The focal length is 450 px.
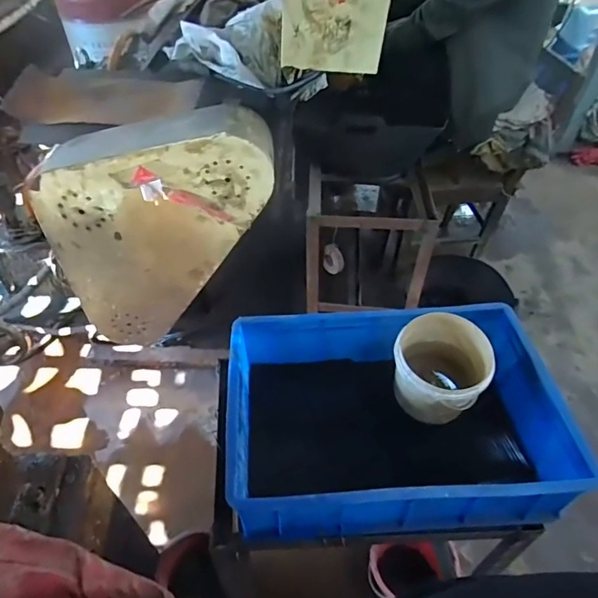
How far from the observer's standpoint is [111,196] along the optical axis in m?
1.096

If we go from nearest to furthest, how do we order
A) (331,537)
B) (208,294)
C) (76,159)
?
(331,537) → (76,159) → (208,294)

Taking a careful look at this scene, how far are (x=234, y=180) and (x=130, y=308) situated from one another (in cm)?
58.7

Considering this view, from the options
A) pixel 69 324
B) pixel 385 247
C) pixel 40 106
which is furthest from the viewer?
pixel 385 247

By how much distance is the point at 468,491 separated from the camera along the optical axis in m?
0.614

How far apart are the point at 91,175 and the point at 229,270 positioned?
494mm

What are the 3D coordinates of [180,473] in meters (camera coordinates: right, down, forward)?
(-0.388, 0.566, 1.466)

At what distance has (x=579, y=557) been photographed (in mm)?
1323

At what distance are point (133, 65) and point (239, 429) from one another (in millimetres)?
1399

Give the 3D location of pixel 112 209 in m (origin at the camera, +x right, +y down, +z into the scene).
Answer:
(-0.468, -0.223, 1.124)

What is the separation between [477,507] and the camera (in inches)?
27.31

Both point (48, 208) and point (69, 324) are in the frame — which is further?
point (69, 324)

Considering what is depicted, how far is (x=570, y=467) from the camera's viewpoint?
688 millimetres

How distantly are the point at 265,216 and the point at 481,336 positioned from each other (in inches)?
29.05

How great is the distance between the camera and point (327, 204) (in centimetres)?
224.7

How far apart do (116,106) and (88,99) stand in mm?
72

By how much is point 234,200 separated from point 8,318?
1234 mm

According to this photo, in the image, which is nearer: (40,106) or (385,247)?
(40,106)

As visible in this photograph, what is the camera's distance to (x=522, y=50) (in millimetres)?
1407

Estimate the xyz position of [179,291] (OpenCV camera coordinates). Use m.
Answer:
(-0.353, -0.022, 1.328)

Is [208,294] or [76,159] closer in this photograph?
[76,159]

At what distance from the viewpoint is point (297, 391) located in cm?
99.8

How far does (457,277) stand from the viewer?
5.859 feet
